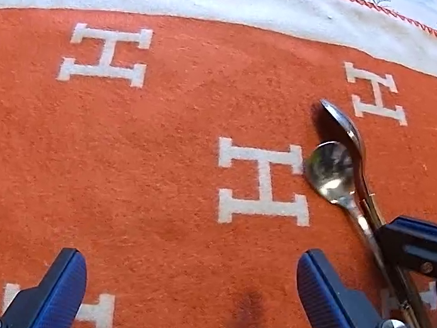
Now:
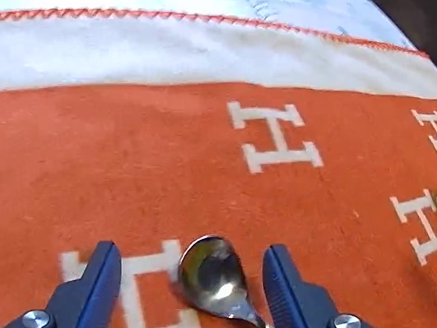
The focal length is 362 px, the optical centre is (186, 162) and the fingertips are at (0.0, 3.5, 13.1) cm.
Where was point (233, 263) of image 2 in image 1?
[345, 164]
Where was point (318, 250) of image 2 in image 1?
[393, 183]
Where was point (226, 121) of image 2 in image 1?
[341, 75]
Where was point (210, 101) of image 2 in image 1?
[331, 57]
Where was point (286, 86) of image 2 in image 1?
[388, 60]
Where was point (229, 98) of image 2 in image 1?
[345, 58]
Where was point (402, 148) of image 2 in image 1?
out of view
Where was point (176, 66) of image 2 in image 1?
[307, 25]
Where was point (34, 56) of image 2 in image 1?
out of view
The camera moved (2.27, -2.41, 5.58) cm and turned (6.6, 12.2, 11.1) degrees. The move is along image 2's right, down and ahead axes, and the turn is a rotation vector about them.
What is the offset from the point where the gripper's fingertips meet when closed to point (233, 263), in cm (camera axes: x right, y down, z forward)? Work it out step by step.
Match in image 1: (345, 164)
Lens distortion: significant, but it mostly cancels in the depth
With the camera's turn undone = (345, 164) rotated by (-6.6, -12.2, -11.1) degrees = (262, 183)
Disparity in y = 183 − 263 = -80 px
Pixels from centre = 183 − 162 = 21 px
Depth = (focal length × move down − pixels from centre × move ahead) ÷ disparity = (362 × (-2.41) − 21 × 5.58) ÷ (-80) = (-872.42 − 117.18) ÷ (-80) = -989.6 ÷ (-80) = 12.4 cm
Right of the camera = (x − centre x) × depth ÷ focal length = (233 − 186) × 12.4 ÷ 362 = 1.6 cm
Down from the camera = (y − centre y) × depth ÷ focal length = (263 − 162) × 12.4 ÷ 362 = 3.5 cm
Offset = (right, down, depth) − fingertips = (1.6, 3.5, 12.4) − (0.0, 3.5, 13.1) = (1.6, 0.0, -0.7) cm
Between the fingers? yes
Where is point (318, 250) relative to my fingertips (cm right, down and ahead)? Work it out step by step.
Match in image 1: (393, 183)
Lens distortion: too large to triangulate
Estimated depth ≈ 15.0 cm
Right of the camera ≈ 5.8 cm
Down from the camera ≈ 3.9 cm
Offset = (right, down, depth) − fingertips = (5.8, 3.9, 15.0) − (0.0, 3.5, 13.1) = (5.8, 0.4, 1.9) cm
Between the fingers? no
